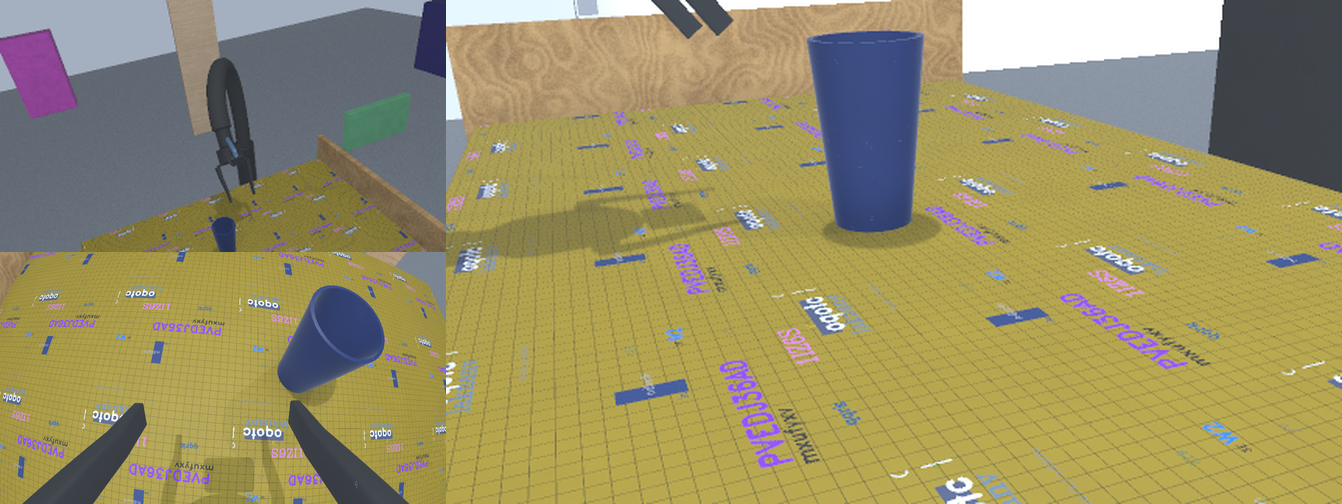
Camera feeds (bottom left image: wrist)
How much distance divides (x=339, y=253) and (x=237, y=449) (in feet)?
1.318

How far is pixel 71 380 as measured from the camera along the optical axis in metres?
0.228

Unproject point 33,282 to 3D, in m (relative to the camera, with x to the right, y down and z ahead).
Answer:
(-0.338, -0.170, 0.274)

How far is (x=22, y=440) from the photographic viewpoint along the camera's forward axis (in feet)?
0.642

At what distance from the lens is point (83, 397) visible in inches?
8.78

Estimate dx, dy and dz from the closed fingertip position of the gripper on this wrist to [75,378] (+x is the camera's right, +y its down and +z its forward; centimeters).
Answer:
(-17.3, -1.9, 11.5)

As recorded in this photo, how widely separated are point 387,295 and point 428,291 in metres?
0.212

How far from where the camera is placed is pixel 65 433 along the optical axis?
0.207 m

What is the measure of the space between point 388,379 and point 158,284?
1.158 ft

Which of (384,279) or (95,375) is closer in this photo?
(95,375)

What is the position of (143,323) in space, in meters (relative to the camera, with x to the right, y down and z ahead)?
(-0.098, -0.068, 0.260)

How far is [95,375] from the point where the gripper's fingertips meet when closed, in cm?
18.8

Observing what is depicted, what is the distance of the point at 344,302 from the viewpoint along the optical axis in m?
0.169

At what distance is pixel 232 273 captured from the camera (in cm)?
29.8

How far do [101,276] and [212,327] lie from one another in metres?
0.197

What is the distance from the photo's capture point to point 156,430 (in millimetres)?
220

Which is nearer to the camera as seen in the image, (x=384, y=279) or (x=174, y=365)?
(x=174, y=365)

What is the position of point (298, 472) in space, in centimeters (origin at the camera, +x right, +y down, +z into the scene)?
(8.1, 10.1, 21.7)

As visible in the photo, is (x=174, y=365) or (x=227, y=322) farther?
(x=227, y=322)

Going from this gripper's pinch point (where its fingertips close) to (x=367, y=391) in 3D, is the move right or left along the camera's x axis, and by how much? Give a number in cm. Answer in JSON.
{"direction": "right", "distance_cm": 19.5}

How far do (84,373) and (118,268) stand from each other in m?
0.171

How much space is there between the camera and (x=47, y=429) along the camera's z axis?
0.205m

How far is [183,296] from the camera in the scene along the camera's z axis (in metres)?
0.278

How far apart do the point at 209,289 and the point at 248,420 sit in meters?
0.177
